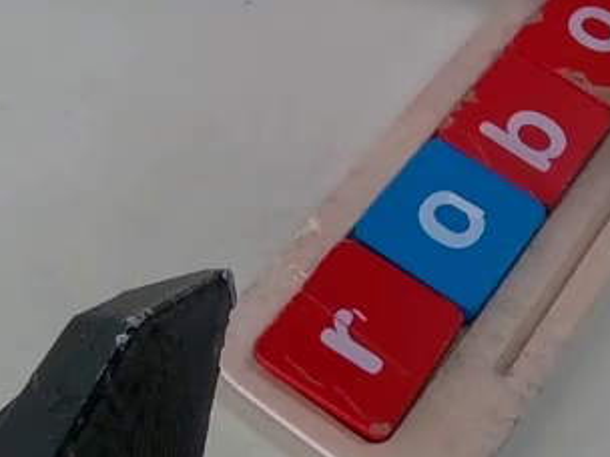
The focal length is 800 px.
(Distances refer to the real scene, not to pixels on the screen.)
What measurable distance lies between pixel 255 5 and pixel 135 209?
0.061 metres

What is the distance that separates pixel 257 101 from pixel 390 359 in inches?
2.77

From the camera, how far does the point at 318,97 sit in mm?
187

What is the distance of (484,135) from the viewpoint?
6.85 inches

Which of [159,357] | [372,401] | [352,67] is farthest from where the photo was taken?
[352,67]

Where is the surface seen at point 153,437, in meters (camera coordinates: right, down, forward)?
(-0.014, 0.020, 0.079)

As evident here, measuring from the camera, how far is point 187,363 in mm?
88

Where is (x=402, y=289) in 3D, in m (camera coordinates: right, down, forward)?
(0.020, 0.012, 0.157)

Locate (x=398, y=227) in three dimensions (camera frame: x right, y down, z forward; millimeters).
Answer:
(19, 0, 164)

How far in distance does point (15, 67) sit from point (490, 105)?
109 mm

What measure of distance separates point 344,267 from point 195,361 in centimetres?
7.2

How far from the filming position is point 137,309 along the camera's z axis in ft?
0.269

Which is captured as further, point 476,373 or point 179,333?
point 476,373

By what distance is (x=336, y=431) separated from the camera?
15.1 centimetres

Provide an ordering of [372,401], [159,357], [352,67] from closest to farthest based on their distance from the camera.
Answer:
[159,357] < [372,401] < [352,67]

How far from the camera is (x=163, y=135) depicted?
0.603ft

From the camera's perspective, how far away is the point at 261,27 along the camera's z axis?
0.196 m

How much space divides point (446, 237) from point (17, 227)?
0.293ft

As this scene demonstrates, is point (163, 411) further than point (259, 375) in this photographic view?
No

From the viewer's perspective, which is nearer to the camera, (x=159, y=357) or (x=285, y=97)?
(x=159, y=357)

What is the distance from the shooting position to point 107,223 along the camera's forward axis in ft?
0.572

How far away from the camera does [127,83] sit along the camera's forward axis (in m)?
0.191
